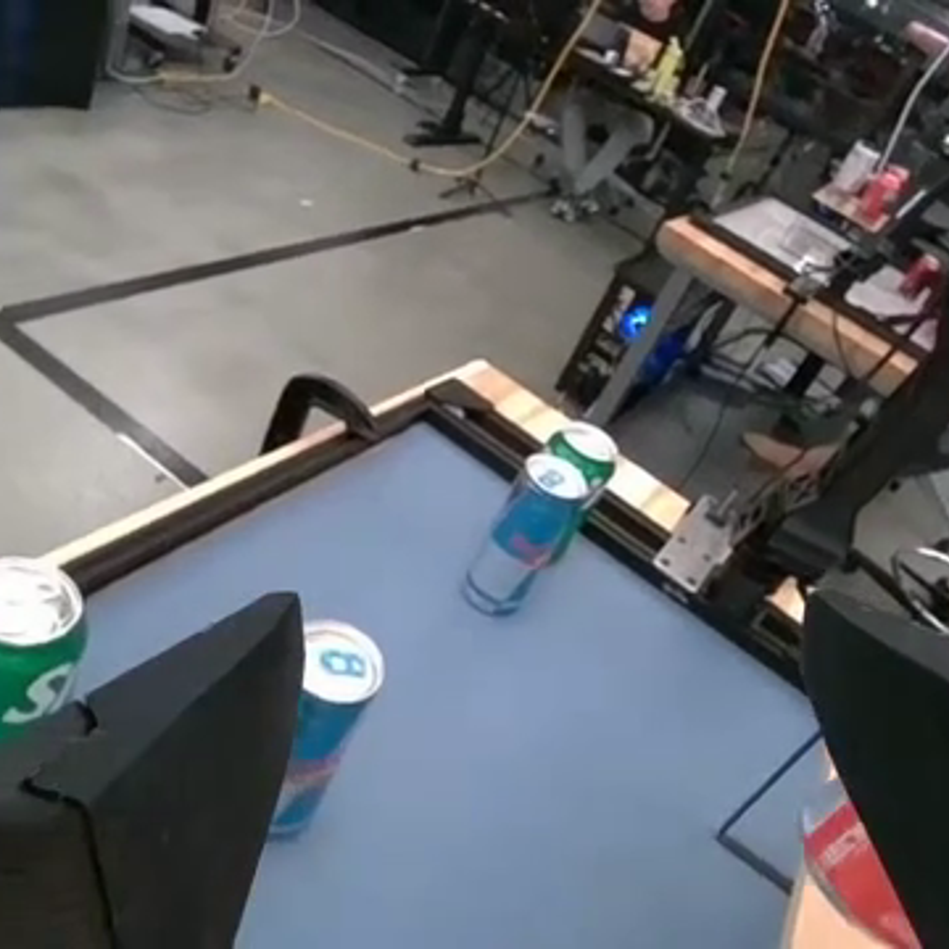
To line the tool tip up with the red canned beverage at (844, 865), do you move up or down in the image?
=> down
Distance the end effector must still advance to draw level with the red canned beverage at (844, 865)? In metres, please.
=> 0.153 m
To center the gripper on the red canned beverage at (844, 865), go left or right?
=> right
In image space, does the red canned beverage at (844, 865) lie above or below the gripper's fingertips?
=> below
